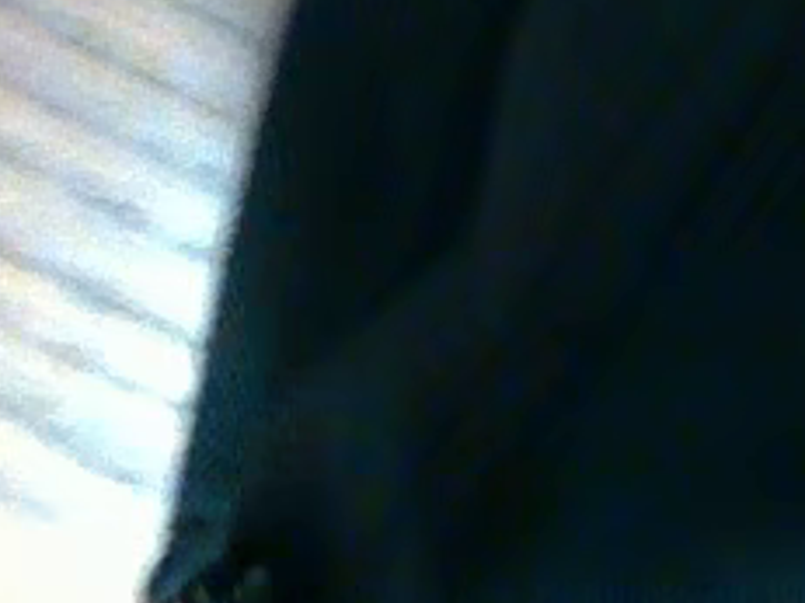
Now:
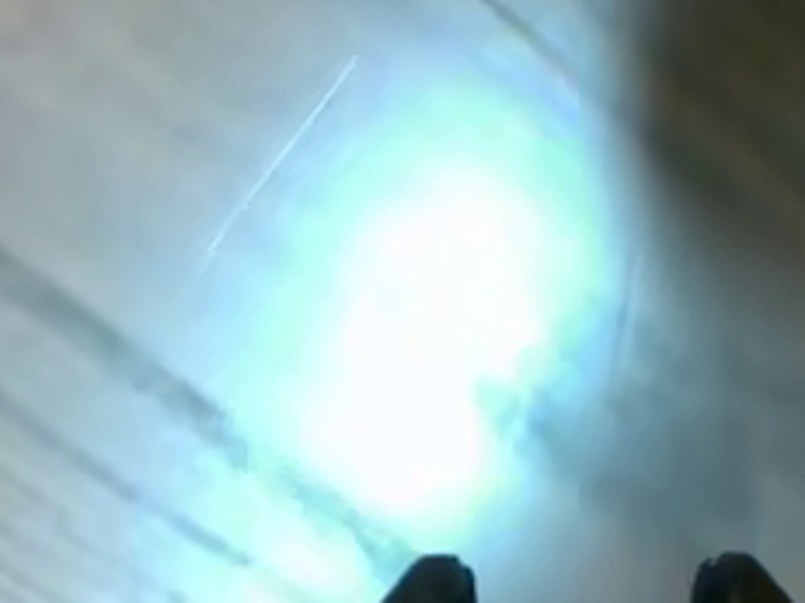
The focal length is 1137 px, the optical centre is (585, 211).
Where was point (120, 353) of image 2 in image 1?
out of view
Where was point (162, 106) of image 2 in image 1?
out of view
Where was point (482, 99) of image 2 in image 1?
out of view
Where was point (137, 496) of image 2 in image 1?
out of view
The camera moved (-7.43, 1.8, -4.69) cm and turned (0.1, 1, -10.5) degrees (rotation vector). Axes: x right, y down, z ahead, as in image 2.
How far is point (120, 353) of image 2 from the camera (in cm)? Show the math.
Same point in image 1: out of view, so can't triangulate
Depth by eye ≈ 16.2 cm
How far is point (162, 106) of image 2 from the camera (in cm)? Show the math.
Same point in image 1: out of view, so can't triangulate
Depth by eye ≈ 15.1 cm
